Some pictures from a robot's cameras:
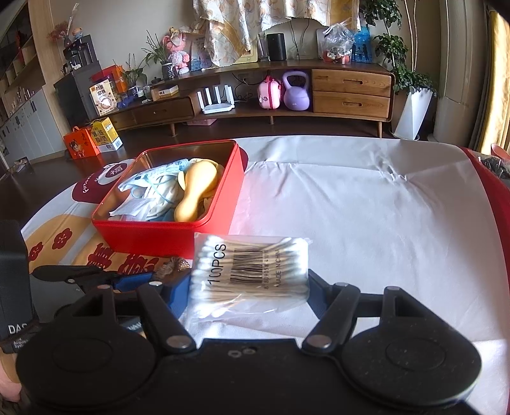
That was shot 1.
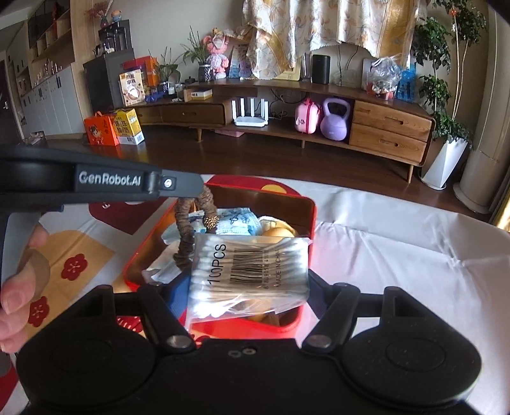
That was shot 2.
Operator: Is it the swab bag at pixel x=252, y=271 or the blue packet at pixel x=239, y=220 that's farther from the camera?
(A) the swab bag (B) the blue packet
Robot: (B)
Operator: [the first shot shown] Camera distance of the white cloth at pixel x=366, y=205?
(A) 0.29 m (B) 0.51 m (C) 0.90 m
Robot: (A)
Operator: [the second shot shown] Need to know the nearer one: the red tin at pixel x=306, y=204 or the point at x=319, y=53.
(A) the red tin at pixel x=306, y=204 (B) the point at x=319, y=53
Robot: (A)
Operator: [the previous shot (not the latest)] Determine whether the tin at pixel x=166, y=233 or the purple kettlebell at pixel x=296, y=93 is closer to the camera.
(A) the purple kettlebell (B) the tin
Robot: (B)
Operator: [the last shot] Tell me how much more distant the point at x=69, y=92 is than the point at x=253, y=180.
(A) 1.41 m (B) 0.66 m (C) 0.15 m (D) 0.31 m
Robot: (A)
